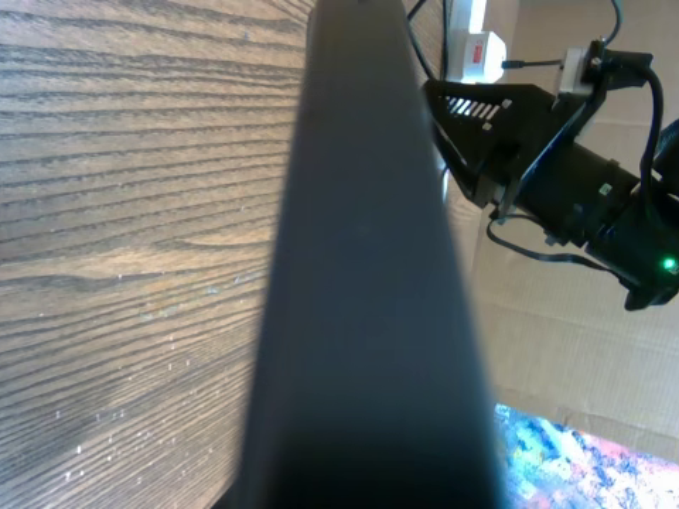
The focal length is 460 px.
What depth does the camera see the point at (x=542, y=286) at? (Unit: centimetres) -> about 95.6 cm
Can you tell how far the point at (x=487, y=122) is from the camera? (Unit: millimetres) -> about 324 mm
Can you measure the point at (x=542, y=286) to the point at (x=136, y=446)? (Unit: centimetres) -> about 90.0 cm
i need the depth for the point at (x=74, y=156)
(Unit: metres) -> about 0.160 m
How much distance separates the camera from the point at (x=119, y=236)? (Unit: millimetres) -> about 184 mm
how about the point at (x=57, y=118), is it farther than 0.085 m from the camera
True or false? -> true
